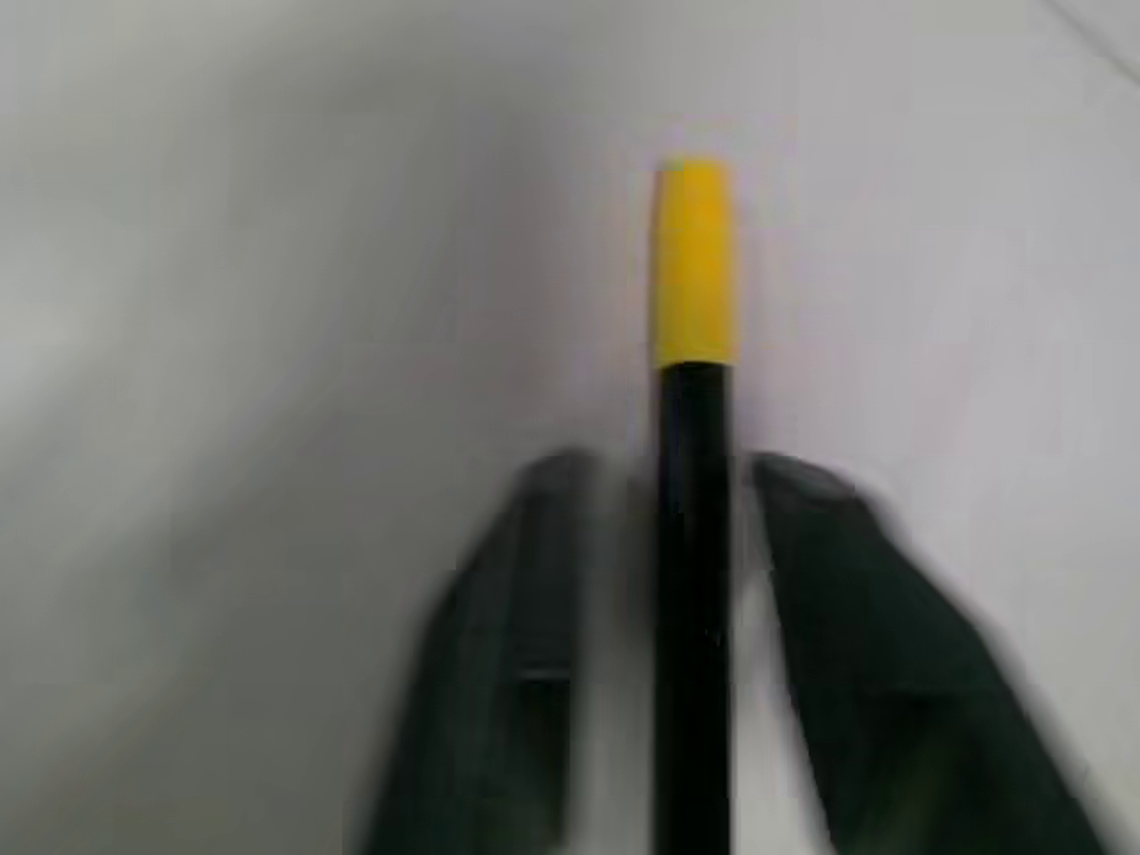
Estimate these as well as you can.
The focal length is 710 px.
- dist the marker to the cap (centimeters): 5
